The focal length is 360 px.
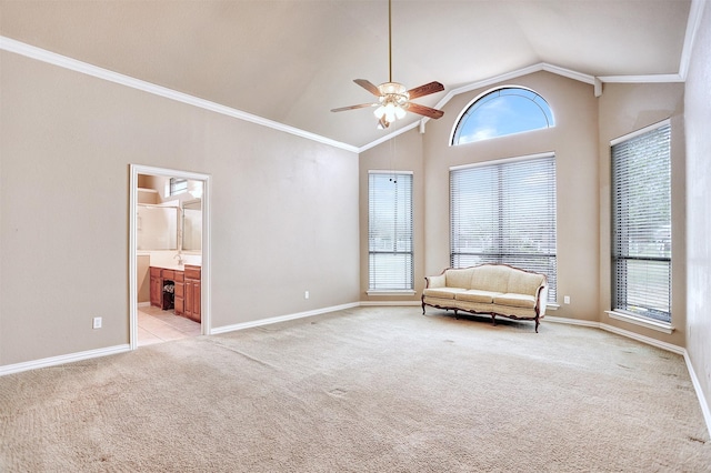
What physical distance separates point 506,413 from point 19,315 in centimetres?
441

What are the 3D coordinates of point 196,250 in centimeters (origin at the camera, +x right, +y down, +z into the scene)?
(-313, 27, 715)

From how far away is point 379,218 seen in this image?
7.21 meters

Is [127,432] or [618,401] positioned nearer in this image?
[127,432]

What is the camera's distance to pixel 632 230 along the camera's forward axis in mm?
4812

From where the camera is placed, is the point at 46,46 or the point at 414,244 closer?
the point at 46,46

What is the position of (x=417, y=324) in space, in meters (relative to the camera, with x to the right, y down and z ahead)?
(0.94, 1.34, 5.52)

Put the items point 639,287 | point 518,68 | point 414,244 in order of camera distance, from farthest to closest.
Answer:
point 414,244 → point 518,68 → point 639,287

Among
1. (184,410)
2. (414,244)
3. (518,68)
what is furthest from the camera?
(414,244)

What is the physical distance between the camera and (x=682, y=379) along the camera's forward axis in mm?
3336

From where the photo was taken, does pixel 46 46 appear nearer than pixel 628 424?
No

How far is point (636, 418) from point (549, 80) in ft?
16.6

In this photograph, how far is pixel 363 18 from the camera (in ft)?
13.9

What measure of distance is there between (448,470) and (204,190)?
4.33 m

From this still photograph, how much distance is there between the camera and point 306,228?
623 cm

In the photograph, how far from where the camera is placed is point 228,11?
3662 millimetres

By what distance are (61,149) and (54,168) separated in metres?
0.21

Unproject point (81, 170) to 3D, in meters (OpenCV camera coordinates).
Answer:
(-2.90, -0.70, 3.86)

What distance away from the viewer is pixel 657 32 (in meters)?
3.46

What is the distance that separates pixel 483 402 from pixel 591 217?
154 inches

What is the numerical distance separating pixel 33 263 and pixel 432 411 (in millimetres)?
3948

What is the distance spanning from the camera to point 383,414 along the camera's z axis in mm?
2646

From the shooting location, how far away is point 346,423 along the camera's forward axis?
8.25 feet
